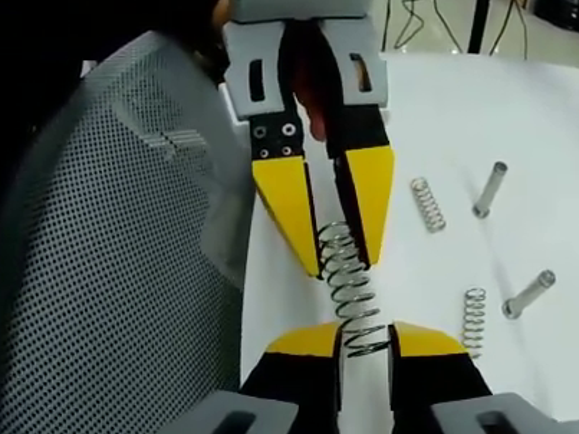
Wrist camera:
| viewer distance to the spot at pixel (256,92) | 12.9 centimeters. |
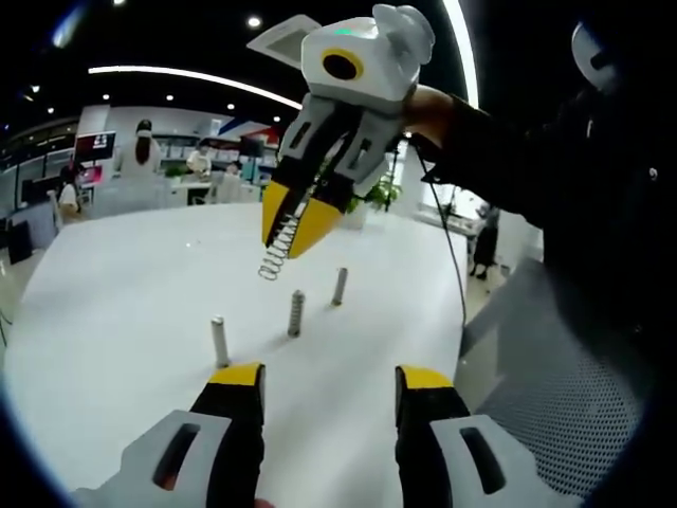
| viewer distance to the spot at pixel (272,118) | 422.8 centimeters. |
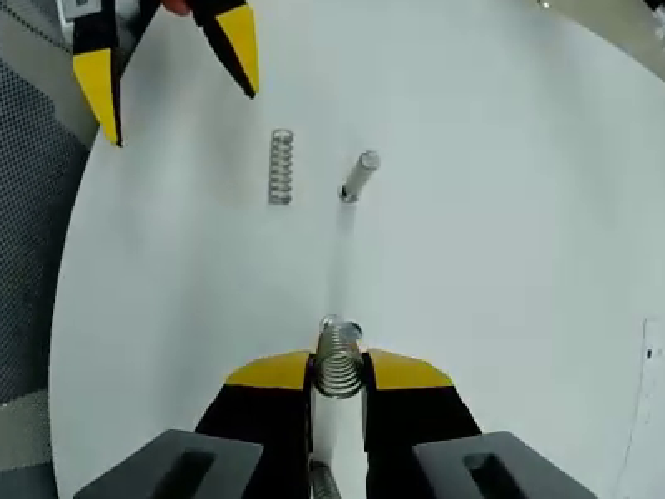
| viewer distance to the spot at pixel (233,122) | 24.5 centimeters. |
